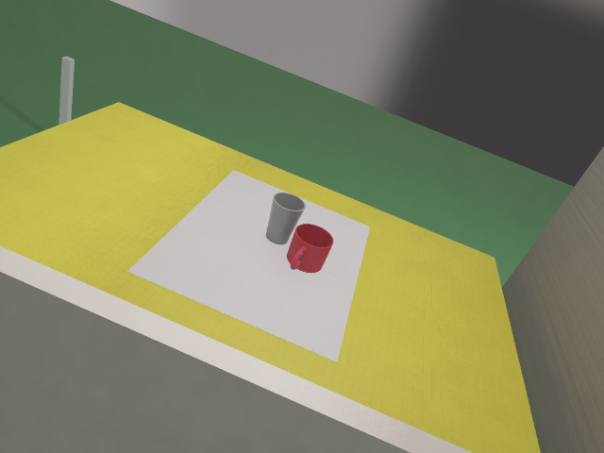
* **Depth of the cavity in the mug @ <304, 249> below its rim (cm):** 6.0 cm
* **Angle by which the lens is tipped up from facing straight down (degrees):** 59°
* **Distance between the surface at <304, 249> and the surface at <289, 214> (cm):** 8.0 cm
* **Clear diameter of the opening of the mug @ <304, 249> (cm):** 7.3 cm
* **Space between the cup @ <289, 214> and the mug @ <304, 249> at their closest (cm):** 1.1 cm
